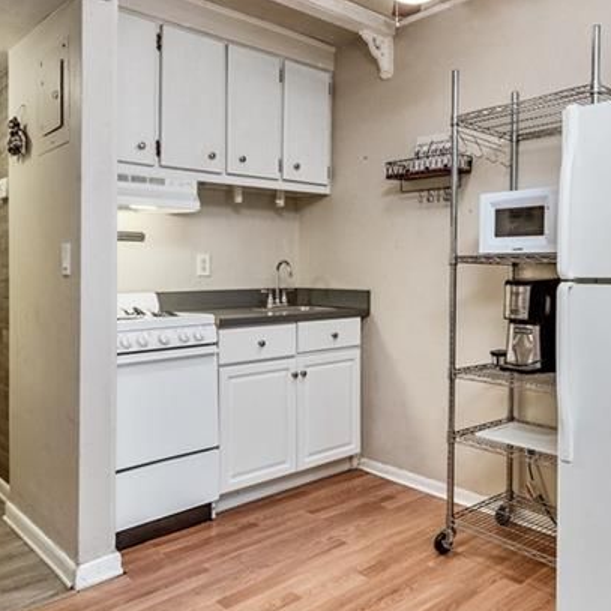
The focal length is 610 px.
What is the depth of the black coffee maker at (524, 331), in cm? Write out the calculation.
Opposite edges: (529, 278), (526, 373)
Physical span ≈ 38.0 cm
Apparent span = √((529 - 526)² + (373 - 278)²) = 95 px
Depth = focal length · physical span / apparent span = 610 · 38.0 / 95 = 244.0 cm
